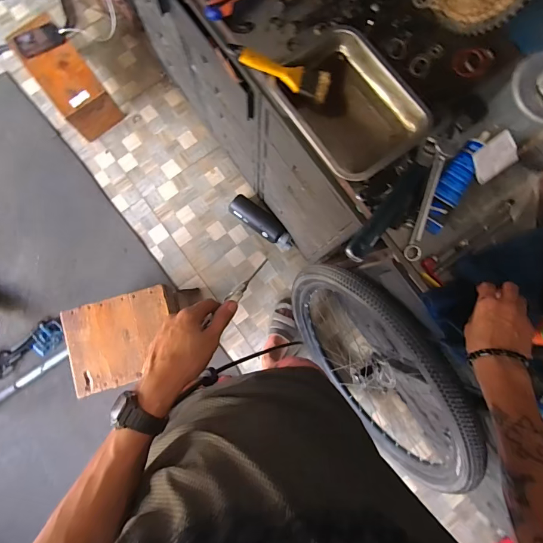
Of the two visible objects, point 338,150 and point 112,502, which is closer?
point 112,502

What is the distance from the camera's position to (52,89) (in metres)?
1.301

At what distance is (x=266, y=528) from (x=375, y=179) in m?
0.527

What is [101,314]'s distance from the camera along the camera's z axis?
104.5 cm

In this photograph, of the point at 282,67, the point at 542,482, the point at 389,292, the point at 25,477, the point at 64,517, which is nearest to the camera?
the point at 64,517

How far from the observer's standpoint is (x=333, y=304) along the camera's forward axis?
4.776 ft

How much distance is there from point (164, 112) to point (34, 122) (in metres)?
0.565

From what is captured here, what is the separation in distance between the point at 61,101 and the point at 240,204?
773 millimetres

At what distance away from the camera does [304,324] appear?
4.499ft

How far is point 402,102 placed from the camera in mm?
600

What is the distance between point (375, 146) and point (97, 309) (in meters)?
0.881

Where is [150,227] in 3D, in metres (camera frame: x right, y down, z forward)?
(-0.523, -0.193, 1.508)

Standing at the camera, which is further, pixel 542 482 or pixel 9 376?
pixel 9 376

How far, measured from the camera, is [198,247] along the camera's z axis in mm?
1503

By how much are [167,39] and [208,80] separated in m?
0.318

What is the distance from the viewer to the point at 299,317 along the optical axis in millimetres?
1354

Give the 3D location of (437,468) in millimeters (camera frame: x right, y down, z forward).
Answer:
(450, 534, 997)

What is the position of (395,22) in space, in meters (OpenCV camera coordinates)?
(0.223, -0.448, 0.631)

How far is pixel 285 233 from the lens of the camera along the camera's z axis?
144.8 centimetres

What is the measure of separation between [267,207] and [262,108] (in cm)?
67.7

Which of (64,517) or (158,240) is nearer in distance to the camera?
(64,517)

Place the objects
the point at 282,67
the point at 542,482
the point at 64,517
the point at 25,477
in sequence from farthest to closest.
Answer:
the point at 25,477
the point at 282,67
the point at 542,482
the point at 64,517

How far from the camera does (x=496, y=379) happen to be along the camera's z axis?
0.465m
